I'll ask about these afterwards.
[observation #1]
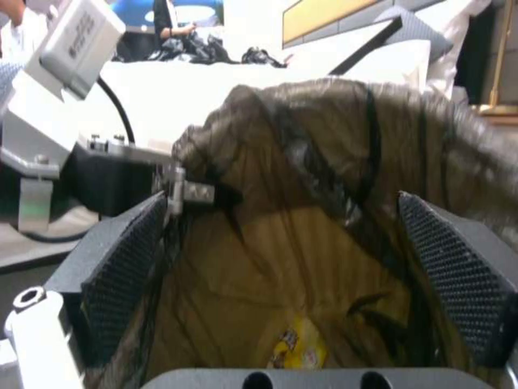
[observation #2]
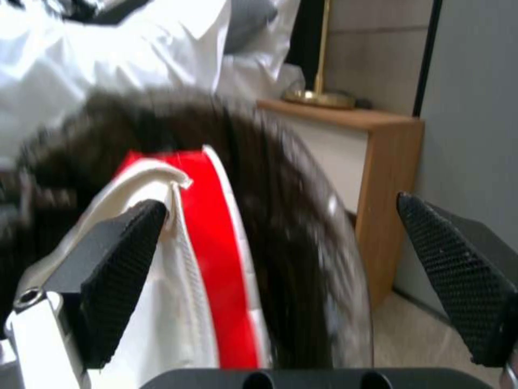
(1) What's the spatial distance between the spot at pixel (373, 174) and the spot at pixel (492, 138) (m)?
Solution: 0.343 m.
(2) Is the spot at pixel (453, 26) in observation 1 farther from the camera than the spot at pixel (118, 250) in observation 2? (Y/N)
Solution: Y.
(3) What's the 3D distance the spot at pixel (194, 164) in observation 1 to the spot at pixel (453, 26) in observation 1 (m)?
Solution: 1.275 m.
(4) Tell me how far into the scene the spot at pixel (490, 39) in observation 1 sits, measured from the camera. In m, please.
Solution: 1.045 m.
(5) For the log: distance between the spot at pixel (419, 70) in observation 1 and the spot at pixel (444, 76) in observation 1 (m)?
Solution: 0.282 m.
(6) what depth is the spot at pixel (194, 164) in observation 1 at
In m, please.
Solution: 0.186 m.
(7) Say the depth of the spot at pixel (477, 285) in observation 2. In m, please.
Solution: 0.078 m.
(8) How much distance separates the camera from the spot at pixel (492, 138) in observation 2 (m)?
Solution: 0.649 m.
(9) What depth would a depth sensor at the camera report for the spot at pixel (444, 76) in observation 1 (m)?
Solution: 0.999 m.
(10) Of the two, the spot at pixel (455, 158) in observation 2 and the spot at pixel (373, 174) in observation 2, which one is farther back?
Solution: The spot at pixel (455, 158) in observation 2.
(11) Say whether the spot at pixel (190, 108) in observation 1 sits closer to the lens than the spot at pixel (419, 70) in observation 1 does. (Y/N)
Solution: Y.
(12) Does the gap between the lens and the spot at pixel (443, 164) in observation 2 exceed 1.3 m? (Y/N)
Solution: N.
